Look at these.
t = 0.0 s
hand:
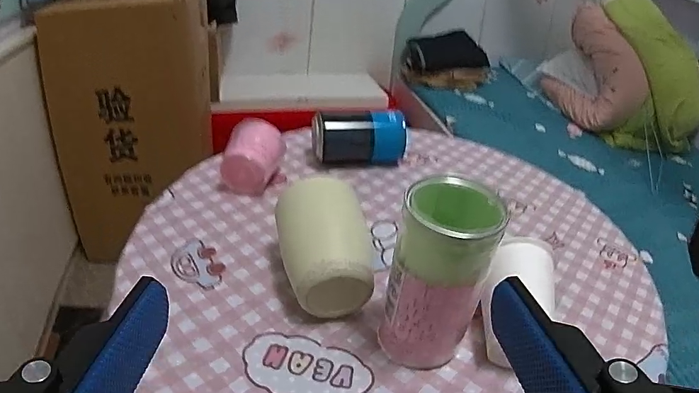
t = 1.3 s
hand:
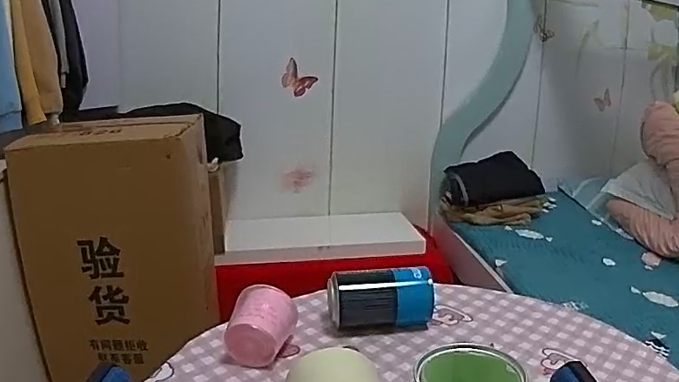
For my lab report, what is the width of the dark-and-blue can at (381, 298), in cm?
7.1
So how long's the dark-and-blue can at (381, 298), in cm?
11.8
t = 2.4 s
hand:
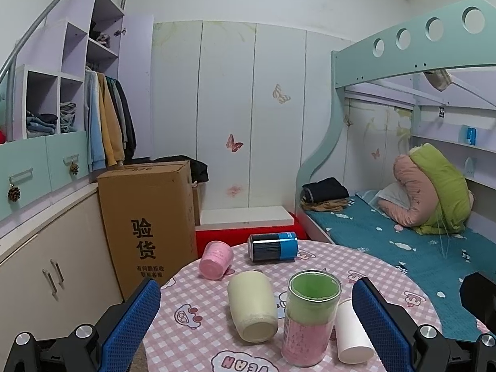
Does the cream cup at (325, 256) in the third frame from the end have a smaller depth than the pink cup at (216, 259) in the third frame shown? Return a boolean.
True
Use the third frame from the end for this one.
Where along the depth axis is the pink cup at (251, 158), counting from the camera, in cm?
46.9
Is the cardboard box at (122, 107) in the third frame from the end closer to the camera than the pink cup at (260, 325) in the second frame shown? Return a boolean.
False
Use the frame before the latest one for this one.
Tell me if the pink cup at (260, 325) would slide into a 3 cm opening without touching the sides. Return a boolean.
False
